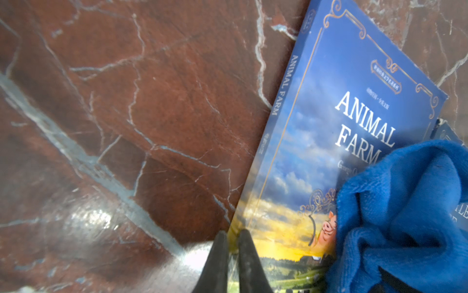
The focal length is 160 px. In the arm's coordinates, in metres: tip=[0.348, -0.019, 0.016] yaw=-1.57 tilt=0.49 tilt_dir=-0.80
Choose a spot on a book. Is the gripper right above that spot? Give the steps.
Book: pixel (358, 104)
Where the gripper would land: (232, 236)
Error right in the picture: about 0.094 m
Error up in the picture: about 0.073 m
Picture right, in the arm's axes = (cos(yaw), sin(yaw)) = (cos(-1.57), sin(-1.57)) = (0.001, -1.000)
Picture up, in the arm's axes = (-sin(yaw), cos(yaw)) = (1.000, 0.001)
Move = error right * picture right + error up * picture up = 0.094 * (0.001, -1.000) + 0.073 * (1.000, 0.001) = (0.073, -0.094) m
New position = tip + move = (0.348, -0.019) + (0.073, -0.094) = (0.421, -0.113) m
Distance to move = sqrt(0.073^2 + (-0.094)^2) = 0.119 m
Lined up (within 0.02 m)? 0.119 >= 0.02, so no
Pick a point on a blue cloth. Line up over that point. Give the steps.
Blue cloth: pixel (379, 221)
Where the gripper would land: (232, 236)
Error right in the picture: about 0.098 m
Error up in the picture: about 0.000 m
Picture right, in the arm's axes = (cos(yaw), sin(yaw)) = (cos(-1.57), sin(-1.57)) = (0.001, -1.000)
Picture up, in the arm's axes = (-sin(yaw), cos(yaw)) = (1.000, 0.001)
Move = error right * picture right + error up * picture up = 0.098 * (0.001, -1.000) + 0.000 * (1.000, 0.001) = (0.000, -0.098) m
New position = tip + move = (0.348, -0.019) + (0.000, -0.098) = (0.348, -0.117) m
Distance to move = sqrt(0.000^2 + (-0.098)^2) = 0.098 m
Lined up to begin with (within 0.02 m)? 0.098 >= 0.02, so no
